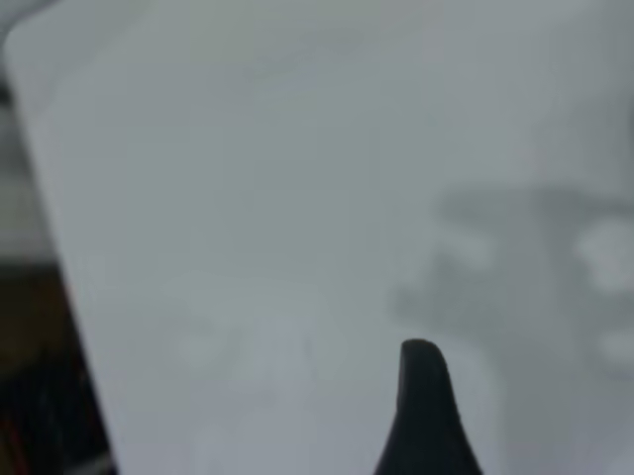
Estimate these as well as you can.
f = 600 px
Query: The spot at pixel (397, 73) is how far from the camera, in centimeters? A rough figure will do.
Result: 46 cm
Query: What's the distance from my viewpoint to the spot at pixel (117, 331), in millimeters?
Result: 554 mm
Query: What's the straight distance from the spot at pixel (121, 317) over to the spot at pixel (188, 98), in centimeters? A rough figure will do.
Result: 21 cm
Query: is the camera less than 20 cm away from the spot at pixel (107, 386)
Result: nope
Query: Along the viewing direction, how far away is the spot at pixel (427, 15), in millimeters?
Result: 452 mm
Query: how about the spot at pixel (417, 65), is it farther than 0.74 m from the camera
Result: nope
